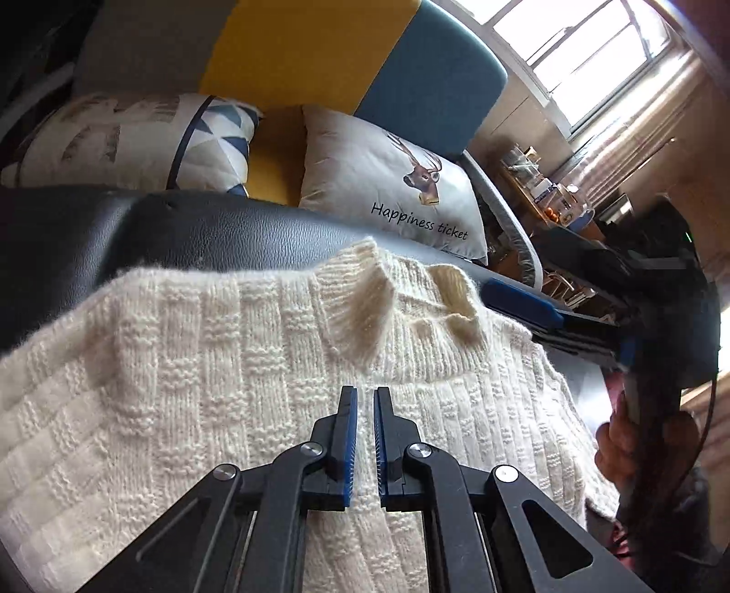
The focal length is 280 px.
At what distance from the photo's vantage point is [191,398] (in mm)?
93

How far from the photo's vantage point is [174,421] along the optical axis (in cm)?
8.5

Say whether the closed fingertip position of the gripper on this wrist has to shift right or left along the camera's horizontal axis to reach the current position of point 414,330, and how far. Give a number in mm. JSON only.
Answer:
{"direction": "right", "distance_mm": 33}

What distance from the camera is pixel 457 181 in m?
0.625

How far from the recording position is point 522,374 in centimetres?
24.1

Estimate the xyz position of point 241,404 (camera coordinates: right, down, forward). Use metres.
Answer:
(-0.051, 0.035, 0.104)

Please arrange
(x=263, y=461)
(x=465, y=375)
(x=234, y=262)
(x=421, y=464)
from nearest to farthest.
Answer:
1. (x=421, y=464)
2. (x=263, y=461)
3. (x=234, y=262)
4. (x=465, y=375)

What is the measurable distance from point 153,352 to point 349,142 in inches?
20.69

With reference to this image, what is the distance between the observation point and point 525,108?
2.664 ft

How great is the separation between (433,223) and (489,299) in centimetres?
47.5

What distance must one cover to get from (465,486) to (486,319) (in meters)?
0.191

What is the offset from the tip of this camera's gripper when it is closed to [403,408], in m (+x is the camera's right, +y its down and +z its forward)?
(0.021, 0.015, 0.018)

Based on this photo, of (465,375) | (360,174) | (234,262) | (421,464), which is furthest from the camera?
(360,174)

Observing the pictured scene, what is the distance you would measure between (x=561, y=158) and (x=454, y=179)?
1.118 meters

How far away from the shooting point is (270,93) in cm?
44.0

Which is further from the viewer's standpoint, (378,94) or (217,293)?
(378,94)

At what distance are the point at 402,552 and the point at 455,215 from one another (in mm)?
645

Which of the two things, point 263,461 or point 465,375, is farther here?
point 465,375

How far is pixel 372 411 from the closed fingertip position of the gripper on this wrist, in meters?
0.014

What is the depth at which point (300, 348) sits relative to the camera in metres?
0.132

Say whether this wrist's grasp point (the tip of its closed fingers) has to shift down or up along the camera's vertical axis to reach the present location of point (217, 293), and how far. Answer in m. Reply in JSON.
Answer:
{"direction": "up", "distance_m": 0.046}

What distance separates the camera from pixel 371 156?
0.483 metres

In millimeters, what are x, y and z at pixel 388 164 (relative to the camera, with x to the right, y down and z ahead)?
(47, -308, 500)

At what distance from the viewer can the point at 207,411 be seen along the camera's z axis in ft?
0.311

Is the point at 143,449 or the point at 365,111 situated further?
the point at 365,111

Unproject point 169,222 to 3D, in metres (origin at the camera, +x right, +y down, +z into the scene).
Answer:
(-0.126, -0.063, 0.142)

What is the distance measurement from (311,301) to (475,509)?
12.1cm
